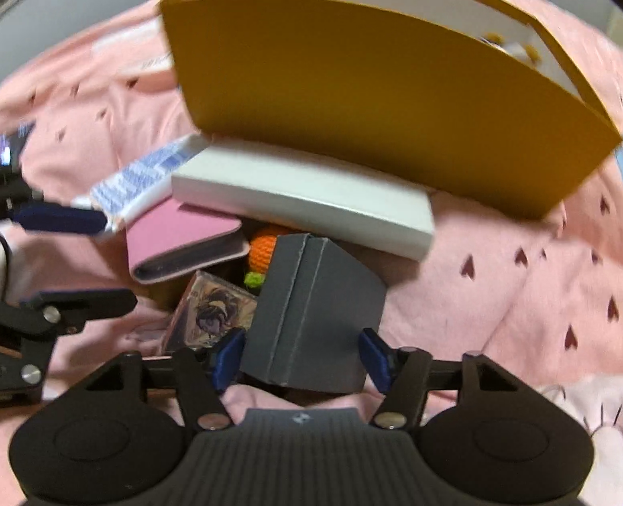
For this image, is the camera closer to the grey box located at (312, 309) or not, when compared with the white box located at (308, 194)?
Yes
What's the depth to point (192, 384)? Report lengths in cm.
~6.8 centimeters
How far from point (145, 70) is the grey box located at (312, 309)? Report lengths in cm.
~31.6 centimeters
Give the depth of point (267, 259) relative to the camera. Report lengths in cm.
~17.9 centimeters
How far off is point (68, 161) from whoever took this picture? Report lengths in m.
~0.176 meters
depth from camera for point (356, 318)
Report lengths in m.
~0.137 meters
